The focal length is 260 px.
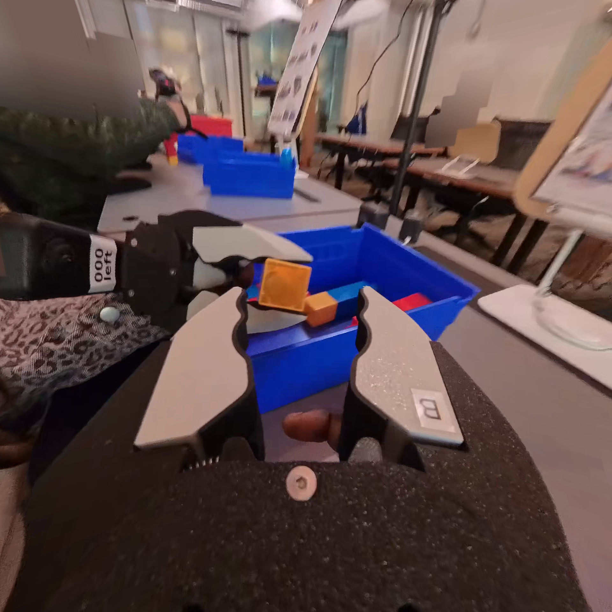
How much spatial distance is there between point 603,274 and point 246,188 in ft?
9.74

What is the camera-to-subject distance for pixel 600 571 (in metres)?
0.18

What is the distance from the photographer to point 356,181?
452.7 centimetres

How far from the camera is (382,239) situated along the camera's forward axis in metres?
0.40

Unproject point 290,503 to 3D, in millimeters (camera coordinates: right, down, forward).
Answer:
(-3, 36, 47)

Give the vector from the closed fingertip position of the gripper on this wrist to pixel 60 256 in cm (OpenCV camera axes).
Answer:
(-13.7, -1.9, 0.1)

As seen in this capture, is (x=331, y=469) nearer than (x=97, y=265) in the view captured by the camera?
Yes

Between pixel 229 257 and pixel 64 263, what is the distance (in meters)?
0.09

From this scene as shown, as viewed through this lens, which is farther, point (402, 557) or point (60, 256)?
point (60, 256)

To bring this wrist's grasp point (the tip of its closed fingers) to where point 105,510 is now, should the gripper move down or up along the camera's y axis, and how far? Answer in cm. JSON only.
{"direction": "down", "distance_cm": 4.8}

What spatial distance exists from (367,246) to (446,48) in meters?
6.01

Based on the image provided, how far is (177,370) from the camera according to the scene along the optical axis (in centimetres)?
7.9

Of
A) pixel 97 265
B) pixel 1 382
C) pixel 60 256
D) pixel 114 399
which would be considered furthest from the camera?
pixel 1 382

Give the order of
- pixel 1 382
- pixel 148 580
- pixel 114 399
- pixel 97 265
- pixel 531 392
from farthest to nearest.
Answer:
pixel 531 392
pixel 1 382
pixel 97 265
pixel 114 399
pixel 148 580

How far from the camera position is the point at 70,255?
6.01 inches

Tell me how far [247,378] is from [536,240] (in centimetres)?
220.1

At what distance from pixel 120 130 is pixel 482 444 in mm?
1003

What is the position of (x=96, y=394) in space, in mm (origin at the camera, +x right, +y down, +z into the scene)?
(-197, 84, 242)

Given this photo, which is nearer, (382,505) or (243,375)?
(382,505)

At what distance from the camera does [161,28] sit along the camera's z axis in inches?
177.70

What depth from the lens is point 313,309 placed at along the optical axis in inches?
13.70

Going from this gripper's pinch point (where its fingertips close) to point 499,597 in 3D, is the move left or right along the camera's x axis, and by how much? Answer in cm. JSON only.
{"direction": "right", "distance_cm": 3.0}

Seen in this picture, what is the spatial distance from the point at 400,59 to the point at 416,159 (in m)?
4.26

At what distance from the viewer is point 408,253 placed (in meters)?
0.36

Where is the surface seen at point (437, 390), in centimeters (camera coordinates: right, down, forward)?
(3.8, 2.4, 7.4)

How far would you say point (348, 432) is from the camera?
0.386 ft

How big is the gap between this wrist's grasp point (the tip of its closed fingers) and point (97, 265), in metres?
0.15
